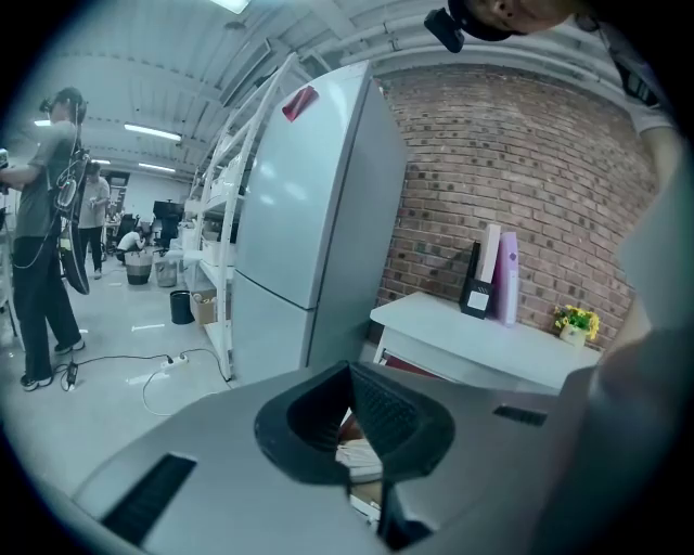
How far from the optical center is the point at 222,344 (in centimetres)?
75.9

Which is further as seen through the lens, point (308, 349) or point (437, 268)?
point (437, 268)

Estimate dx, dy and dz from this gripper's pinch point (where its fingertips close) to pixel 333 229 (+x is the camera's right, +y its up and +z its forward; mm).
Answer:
(-45, 184, 325)

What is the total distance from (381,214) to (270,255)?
47.0cm

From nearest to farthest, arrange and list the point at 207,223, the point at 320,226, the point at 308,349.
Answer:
the point at 320,226 < the point at 308,349 < the point at 207,223

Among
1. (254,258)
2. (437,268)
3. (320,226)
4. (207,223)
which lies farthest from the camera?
(207,223)

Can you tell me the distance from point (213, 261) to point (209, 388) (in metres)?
0.780

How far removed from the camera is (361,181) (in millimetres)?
478

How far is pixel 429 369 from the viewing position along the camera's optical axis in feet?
0.993

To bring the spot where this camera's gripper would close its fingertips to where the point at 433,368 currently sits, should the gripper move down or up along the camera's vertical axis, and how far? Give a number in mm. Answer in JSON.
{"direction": "down", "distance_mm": 140}

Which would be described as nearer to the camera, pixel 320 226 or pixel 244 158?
pixel 320 226

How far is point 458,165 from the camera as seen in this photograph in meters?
0.697

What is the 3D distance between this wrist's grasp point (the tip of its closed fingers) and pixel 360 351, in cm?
94.8

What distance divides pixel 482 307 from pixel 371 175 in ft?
2.004

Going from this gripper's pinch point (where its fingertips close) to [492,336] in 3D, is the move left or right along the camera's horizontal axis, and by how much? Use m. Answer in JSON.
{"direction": "right", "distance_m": 0.371}

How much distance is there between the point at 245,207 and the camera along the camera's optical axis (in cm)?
62.0

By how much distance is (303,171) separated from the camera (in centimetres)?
43.1

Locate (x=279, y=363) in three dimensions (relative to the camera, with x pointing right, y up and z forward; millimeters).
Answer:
(-241, -308, 518)

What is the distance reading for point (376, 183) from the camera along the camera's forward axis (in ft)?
1.848

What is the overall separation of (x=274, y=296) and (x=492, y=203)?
1.067m

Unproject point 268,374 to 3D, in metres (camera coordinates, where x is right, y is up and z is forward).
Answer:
(-0.317, -0.394, 0.567)

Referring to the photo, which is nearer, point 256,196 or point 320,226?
point 320,226

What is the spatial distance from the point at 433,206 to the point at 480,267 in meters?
0.438

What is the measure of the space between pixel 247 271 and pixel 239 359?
50.9 cm

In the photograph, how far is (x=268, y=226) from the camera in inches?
20.42

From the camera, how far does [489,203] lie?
0.632m

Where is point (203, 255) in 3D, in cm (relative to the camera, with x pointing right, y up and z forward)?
(-107.9, 16.4, 99.3)
